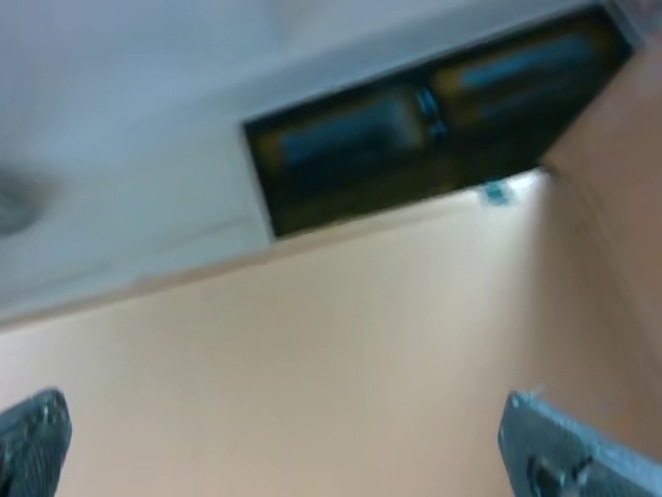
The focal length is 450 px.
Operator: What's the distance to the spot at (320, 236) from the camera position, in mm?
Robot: Around 839 millimetres
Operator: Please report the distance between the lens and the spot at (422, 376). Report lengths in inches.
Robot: Around 30.1 inches
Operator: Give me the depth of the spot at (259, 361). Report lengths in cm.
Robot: Around 76.6 centimetres
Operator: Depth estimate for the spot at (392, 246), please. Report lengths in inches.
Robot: Around 32.8 inches
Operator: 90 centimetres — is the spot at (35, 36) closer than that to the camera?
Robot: No
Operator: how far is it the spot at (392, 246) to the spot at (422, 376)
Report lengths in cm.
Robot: Around 23.1 centimetres
